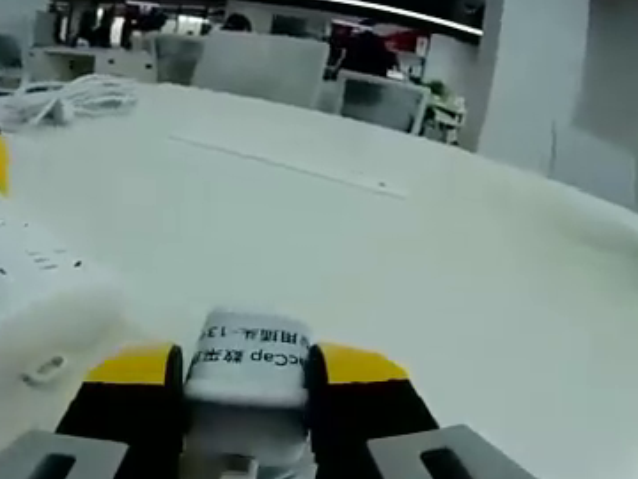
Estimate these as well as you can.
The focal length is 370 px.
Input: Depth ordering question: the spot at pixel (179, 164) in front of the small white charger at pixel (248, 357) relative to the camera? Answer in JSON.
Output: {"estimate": false}
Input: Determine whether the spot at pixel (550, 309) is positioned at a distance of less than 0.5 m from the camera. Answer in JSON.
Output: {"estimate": true}
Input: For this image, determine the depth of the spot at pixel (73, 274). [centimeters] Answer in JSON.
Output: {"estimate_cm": 11.9}
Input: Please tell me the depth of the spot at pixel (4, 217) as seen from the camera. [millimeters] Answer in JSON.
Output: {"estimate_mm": 132}
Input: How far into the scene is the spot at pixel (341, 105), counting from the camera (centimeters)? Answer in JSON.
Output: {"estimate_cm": 156.2}
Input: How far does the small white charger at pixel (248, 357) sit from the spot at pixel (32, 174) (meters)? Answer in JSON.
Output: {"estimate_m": 0.266}
